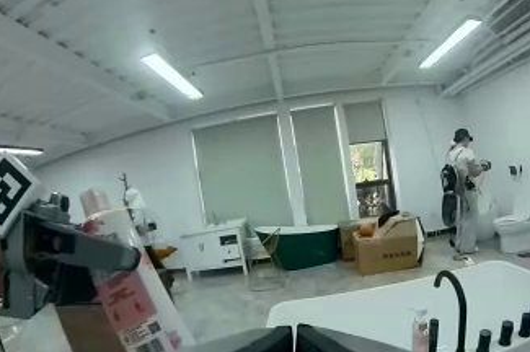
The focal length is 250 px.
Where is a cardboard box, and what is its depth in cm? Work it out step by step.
Location: (392, 250)
Edge pixels: (354, 247), (418, 242)
Size in the image = √((418 - 354)² + (247 - 242)²) = 64 px
Real size ≈ 81.4 cm
Distance = focal length · real size / size in the image = 250 · 81.4 / 64 = 318.0 cm
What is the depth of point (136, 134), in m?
4.045
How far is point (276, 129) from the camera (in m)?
4.233
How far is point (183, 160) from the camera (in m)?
4.142
